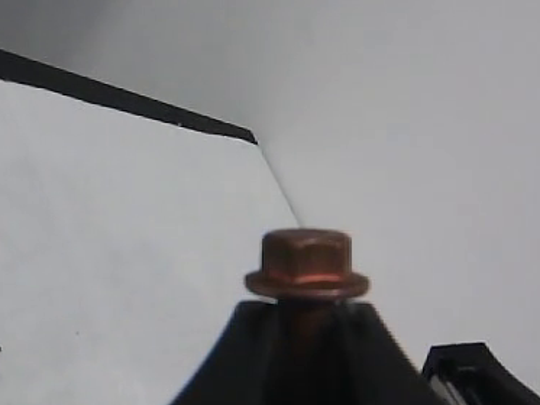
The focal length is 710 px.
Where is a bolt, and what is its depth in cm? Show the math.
Location: (307, 265)
Edge pixels: (306, 229), (306, 298)
Apparent span = 298 - 229 = 69 px
Physical span ~ 1.0 cm
Distance from the camera = focal length * physical span / apparent span = 710 * 1.0 / 69 = 10.3 cm
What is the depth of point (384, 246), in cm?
81.2
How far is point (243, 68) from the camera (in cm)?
93.0
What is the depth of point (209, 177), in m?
0.75
